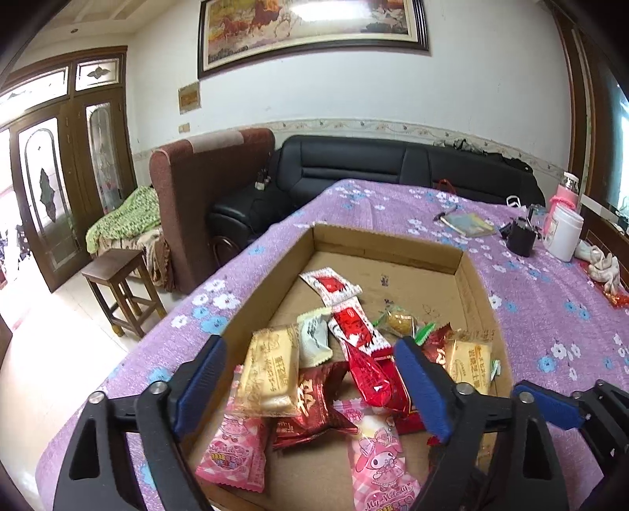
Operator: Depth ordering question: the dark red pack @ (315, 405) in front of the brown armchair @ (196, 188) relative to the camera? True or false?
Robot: True.
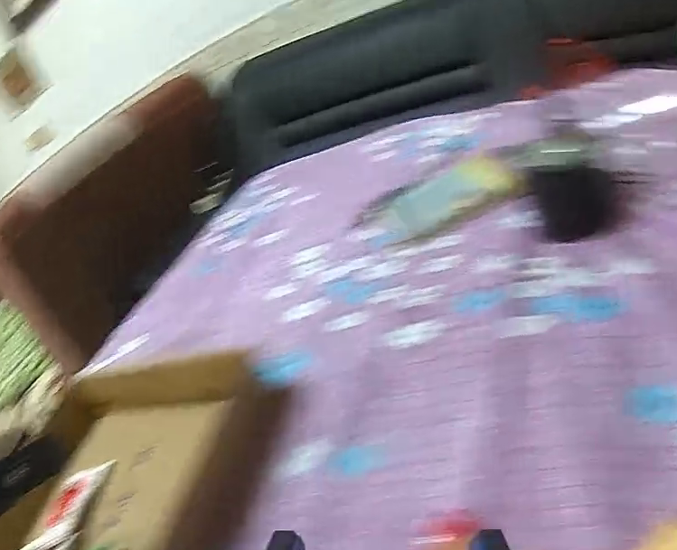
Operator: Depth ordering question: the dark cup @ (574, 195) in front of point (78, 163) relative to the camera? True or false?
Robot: True.
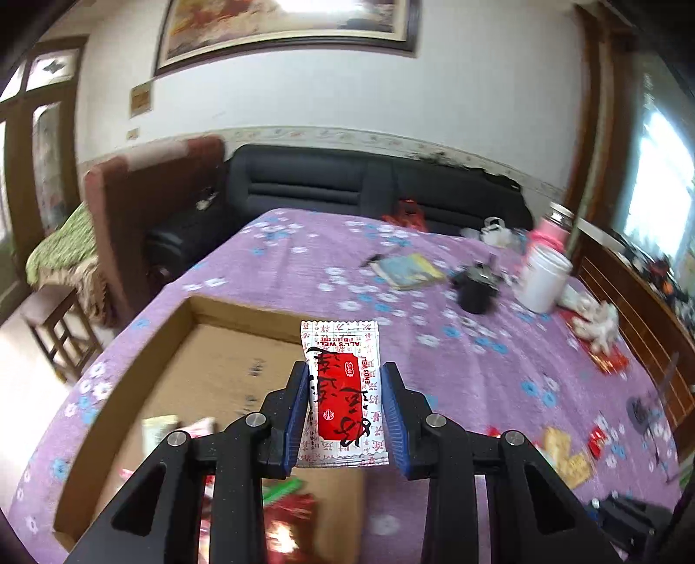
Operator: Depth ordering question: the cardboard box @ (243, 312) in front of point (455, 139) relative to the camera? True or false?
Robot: True.
